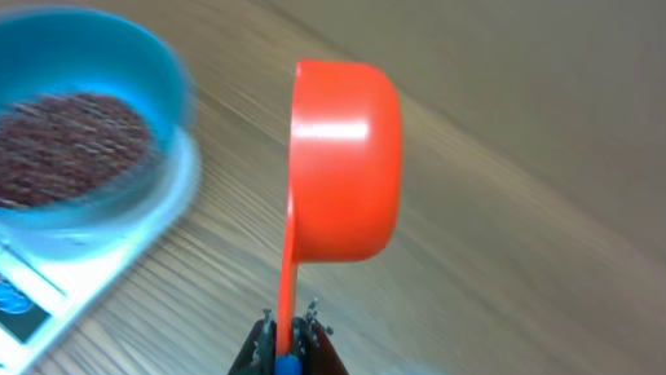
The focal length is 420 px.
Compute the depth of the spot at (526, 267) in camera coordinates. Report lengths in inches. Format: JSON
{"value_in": 15.7}
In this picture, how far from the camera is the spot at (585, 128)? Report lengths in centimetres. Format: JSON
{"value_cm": 40.3}
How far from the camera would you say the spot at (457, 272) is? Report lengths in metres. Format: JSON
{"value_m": 0.377}
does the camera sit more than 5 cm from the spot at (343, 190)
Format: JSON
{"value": true}
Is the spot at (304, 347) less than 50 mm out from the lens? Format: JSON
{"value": false}
